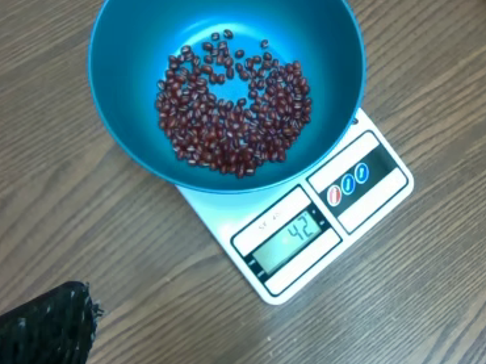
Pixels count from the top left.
**find the forward offset of the display near column 290, row 234 from the fingertips along the approach axis**
19.3 centimeters

**sideways offset the display near column 290, row 234 vs gripper**
left 0.9 centimeters

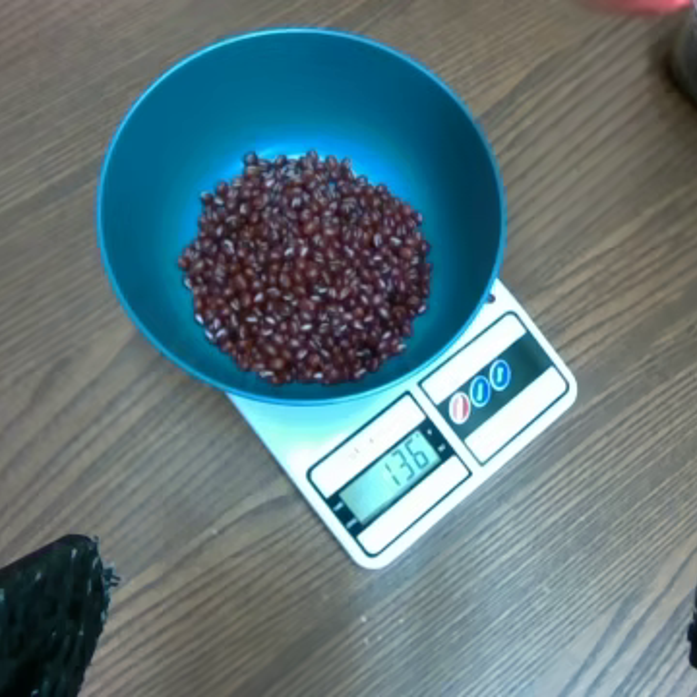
**find the forward offset of the scale near column 430, row 436 from the fingertips along the approach axis**
20.3 centimeters

**sideways offset the blue bowl near column 450, row 175 vs gripper**
right 1.8 centimeters

